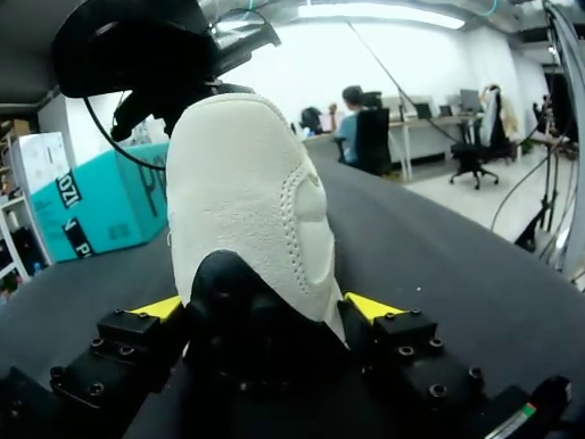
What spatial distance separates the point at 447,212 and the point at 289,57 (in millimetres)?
3383

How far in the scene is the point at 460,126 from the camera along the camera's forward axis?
2.88 meters

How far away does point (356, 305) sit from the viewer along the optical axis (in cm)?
9.2

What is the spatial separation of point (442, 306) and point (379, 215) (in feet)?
0.50

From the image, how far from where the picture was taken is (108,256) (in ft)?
1.00

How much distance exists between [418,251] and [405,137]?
3153 millimetres

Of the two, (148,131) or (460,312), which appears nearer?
(460,312)

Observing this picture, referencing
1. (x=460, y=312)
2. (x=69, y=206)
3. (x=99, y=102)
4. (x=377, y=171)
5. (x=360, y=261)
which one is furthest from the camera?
(x=99, y=102)

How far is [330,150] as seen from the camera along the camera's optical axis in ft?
10.41

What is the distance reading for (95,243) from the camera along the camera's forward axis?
0.31 m

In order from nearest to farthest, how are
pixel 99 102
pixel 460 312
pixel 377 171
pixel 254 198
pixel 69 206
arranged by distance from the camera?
pixel 254 198 < pixel 460 312 < pixel 69 206 < pixel 377 171 < pixel 99 102

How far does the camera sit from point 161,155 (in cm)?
42.3

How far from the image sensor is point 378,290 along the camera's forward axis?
0.15 m

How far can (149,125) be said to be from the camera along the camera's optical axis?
108.28 inches

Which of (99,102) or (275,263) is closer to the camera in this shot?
(275,263)

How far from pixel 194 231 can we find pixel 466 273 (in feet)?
0.57

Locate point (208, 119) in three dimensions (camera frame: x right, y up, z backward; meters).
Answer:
(-0.030, 0.036, -0.078)

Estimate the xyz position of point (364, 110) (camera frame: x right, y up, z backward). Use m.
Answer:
(0.665, 0.957, -1.928)

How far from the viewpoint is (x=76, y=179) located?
10.58 inches

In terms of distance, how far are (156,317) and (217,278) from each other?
0.03 metres

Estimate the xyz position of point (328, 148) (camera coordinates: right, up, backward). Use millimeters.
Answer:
(499, 960, -3151)

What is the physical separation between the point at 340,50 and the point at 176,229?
3.71 meters

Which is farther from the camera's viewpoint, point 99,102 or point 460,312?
point 99,102
